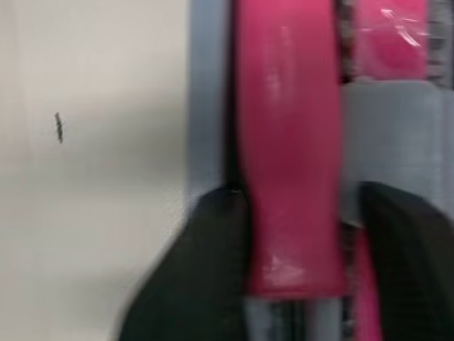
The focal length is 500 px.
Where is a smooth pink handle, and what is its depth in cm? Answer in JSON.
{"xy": [288, 66], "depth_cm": 9.5}
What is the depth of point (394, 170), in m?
0.106
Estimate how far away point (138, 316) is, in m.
0.066
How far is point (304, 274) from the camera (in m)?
0.091
